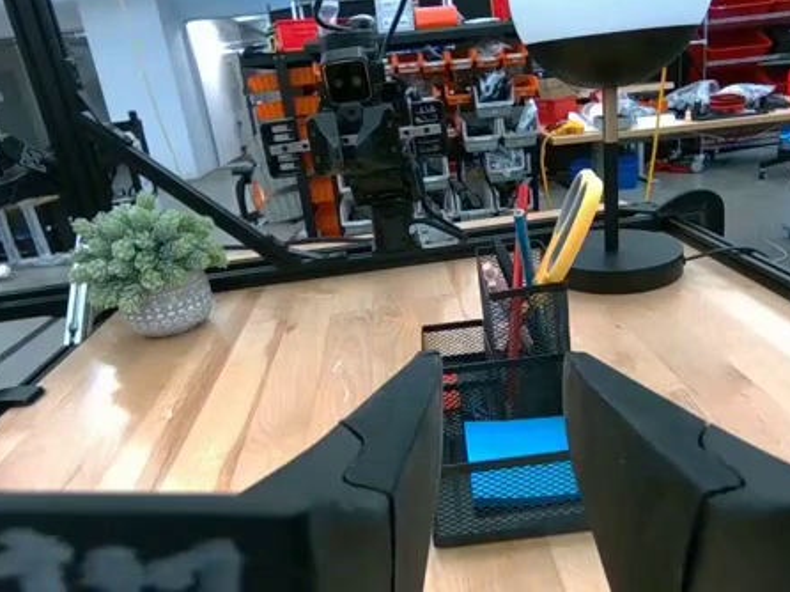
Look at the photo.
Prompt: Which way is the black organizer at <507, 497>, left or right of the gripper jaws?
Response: Right, that's it.

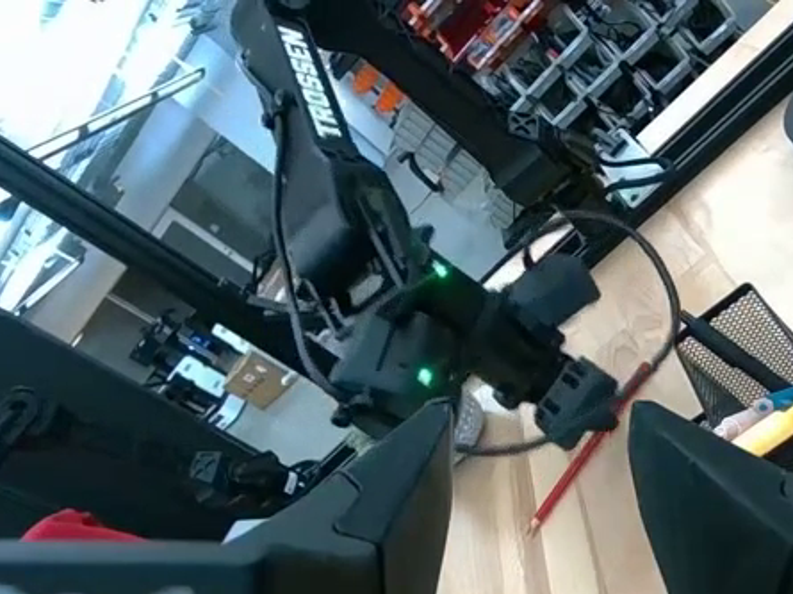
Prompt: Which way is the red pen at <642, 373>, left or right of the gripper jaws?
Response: Right, that's it.

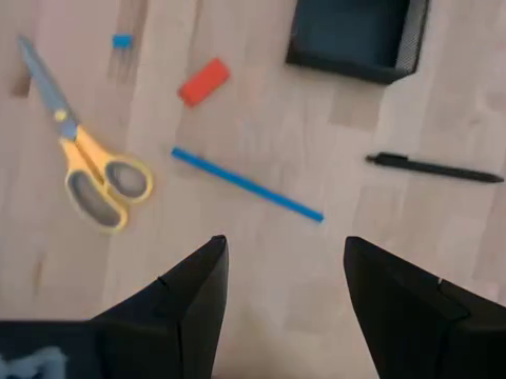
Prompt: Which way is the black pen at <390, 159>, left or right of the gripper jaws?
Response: Right, that's it.

